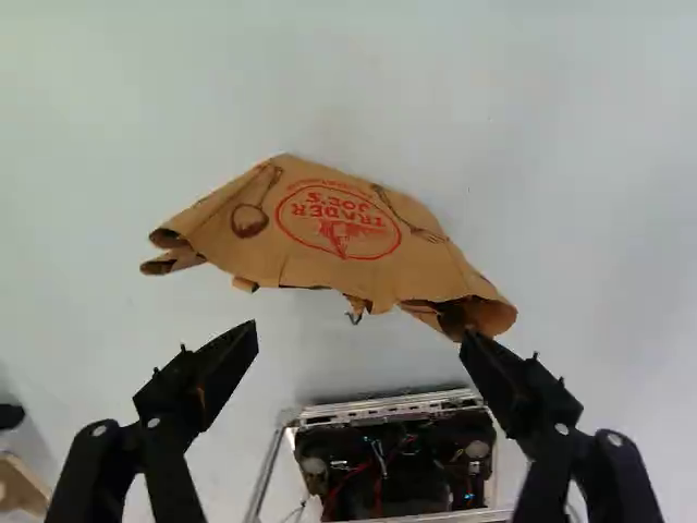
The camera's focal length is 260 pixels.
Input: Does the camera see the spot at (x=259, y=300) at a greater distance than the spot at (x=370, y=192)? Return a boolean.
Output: true
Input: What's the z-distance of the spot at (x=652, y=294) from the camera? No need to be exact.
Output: ~57cm
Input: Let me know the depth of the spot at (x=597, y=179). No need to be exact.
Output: ~50cm
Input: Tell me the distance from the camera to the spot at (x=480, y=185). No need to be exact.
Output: ~50cm
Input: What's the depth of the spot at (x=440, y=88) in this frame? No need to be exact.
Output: ~45cm
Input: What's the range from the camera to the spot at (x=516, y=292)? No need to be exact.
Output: ~57cm
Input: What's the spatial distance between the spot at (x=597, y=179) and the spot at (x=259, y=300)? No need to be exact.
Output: ~73cm
